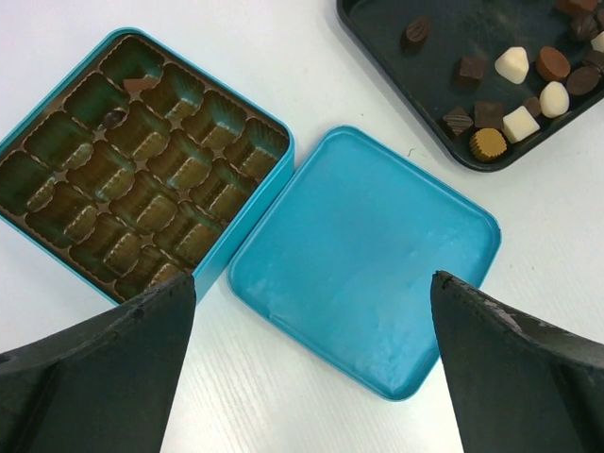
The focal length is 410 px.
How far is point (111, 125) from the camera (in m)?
0.35
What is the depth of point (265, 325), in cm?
33.8
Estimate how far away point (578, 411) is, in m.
0.07
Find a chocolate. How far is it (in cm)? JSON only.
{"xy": [553, 68], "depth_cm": 39.4}
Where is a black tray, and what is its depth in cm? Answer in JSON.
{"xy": [478, 25], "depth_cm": 42.1}
